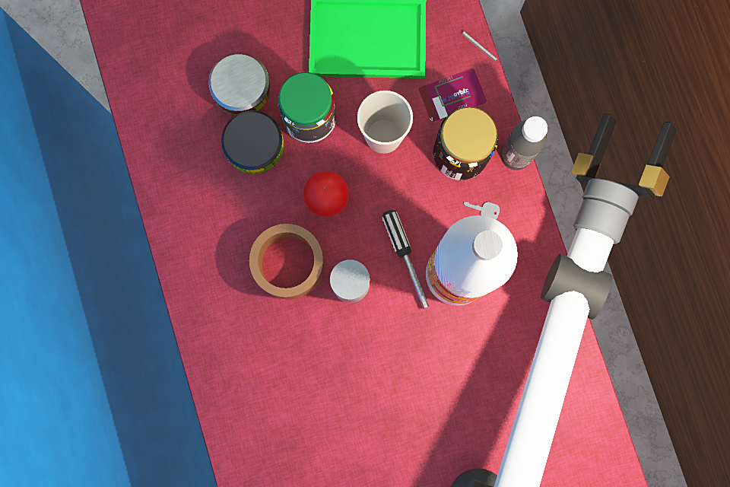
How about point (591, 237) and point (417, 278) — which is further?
point (417, 278)

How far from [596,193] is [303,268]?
16.13 inches

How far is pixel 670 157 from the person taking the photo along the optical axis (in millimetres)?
1549

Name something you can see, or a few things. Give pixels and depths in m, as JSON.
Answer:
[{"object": "can", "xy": [239, 83], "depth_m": 1.209}]

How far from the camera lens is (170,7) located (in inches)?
49.63

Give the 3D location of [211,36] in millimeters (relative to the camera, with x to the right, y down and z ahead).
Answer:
(-224, -300, 1255)

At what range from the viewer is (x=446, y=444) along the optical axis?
1.18 meters

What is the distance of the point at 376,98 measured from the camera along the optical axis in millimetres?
1158

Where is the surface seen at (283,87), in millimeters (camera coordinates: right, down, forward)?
(-108, -206, 1138)

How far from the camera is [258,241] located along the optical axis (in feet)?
3.83

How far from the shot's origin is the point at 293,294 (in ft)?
3.79

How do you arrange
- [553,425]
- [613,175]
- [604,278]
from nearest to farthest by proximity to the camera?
1. [553,425]
2. [604,278]
3. [613,175]

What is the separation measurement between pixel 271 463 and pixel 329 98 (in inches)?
19.56

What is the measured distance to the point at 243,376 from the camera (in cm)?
118.9

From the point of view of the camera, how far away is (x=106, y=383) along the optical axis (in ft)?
4.36

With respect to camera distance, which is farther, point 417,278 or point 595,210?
point 417,278

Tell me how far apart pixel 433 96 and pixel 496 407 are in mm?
448

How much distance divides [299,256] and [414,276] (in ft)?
0.54
